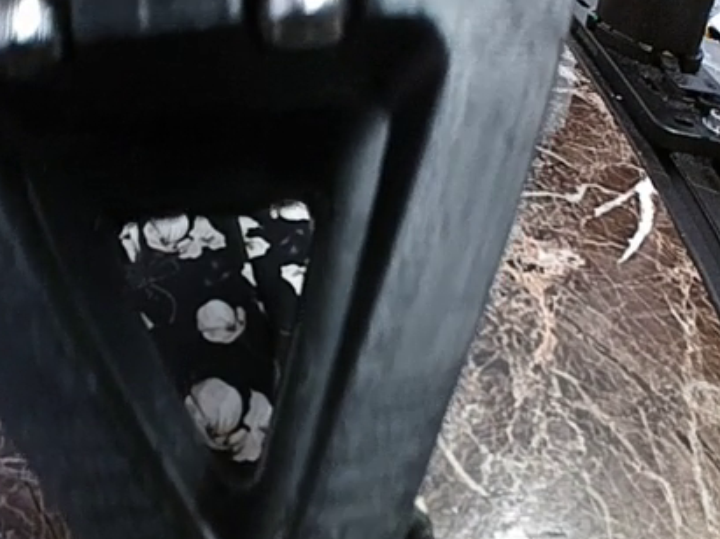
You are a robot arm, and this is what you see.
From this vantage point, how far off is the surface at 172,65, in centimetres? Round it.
~4 cm.

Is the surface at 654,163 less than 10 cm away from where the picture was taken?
No.

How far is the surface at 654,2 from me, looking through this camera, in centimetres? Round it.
~26 cm.

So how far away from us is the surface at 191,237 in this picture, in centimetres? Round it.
~15 cm.

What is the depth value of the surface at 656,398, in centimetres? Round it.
~14 cm.

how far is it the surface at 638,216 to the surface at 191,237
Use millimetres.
~152 mm.

